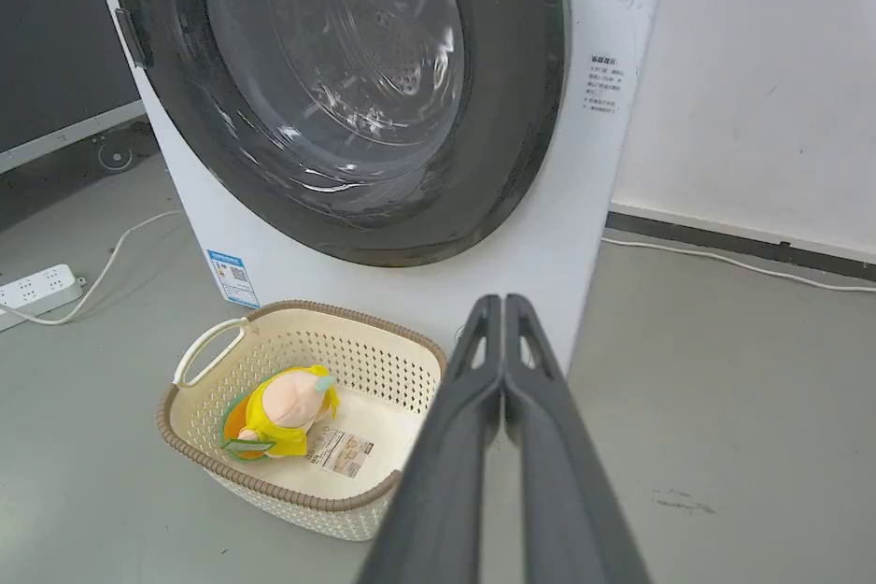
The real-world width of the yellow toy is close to 9.9 centimeters.
